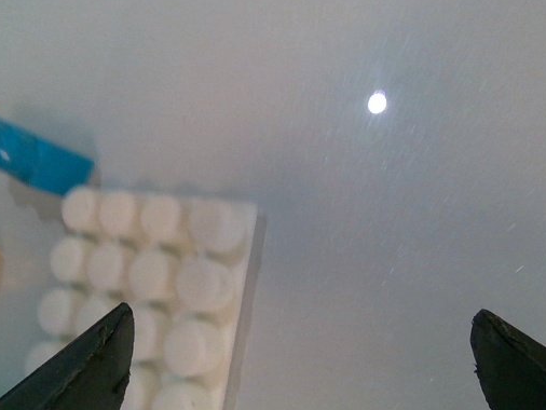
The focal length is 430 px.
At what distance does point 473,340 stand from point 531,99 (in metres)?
0.211

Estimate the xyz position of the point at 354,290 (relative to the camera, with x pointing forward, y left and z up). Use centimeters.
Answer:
(25.2, -4.8, -5.1)

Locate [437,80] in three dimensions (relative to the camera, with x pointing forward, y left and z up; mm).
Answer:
(281, -106, 80)

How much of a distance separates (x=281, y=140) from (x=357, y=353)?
148 mm

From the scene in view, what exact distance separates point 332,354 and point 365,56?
200 mm

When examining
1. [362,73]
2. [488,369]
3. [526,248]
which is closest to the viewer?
[488,369]

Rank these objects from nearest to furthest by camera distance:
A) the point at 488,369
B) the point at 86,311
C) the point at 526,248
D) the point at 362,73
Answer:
1. the point at 488,369
2. the point at 526,248
3. the point at 86,311
4. the point at 362,73

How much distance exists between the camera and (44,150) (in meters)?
0.293

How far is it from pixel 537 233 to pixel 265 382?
17.5 cm

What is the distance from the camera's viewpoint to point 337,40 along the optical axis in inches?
12.35

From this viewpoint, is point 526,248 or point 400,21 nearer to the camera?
point 526,248

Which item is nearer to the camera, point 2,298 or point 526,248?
point 526,248

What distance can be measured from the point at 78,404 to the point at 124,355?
0.063 ft

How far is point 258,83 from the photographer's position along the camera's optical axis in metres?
0.324

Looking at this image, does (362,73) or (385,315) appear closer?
(385,315)

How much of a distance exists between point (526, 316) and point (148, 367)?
0.214 meters

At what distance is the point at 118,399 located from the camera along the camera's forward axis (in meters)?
0.089

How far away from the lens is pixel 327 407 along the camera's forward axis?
23.7 centimetres

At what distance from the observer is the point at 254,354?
0.258 metres

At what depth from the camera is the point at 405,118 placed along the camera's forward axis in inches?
10.97

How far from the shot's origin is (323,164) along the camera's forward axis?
11.20 inches

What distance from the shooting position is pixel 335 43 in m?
0.313

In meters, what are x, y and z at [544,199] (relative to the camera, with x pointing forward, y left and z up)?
(0.239, -0.150, 0.003)
